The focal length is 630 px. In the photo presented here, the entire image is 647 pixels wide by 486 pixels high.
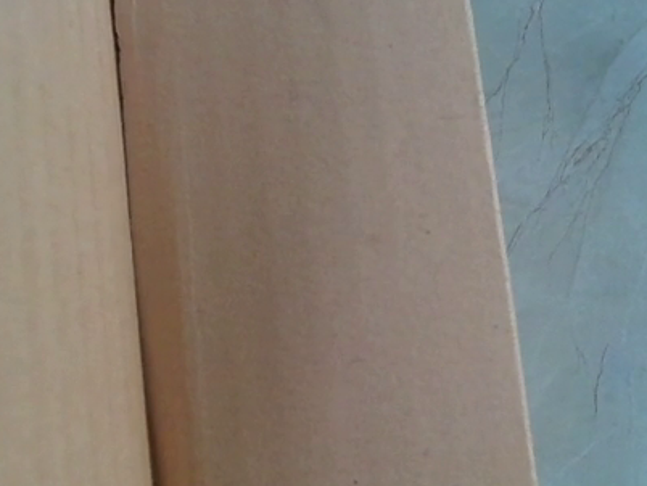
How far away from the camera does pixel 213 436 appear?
0.066m

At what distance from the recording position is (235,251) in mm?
70

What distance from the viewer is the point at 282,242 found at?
2.76 inches

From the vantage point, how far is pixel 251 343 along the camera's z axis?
0.223 feet

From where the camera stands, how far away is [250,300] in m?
0.069

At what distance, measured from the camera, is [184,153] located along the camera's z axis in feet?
0.236

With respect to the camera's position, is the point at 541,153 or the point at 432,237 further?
the point at 541,153

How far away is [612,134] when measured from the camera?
0.169 m

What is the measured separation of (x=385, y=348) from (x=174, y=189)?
0.095 feet

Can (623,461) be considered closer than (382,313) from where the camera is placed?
No

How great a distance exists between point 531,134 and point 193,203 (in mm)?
125

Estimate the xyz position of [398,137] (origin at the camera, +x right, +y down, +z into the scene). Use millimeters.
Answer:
(9, -12, 73)

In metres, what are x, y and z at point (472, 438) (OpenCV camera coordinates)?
(0.016, 0.021, 0.066)

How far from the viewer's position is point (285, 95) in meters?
0.073

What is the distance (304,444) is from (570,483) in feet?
0.378

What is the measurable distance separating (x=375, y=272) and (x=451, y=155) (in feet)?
0.054

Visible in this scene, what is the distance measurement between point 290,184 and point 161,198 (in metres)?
0.014

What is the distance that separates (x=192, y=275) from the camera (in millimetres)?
69

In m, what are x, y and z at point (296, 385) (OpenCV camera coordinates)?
(-0.003, 0.015, 0.067)

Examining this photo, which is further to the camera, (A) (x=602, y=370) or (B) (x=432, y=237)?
(A) (x=602, y=370)
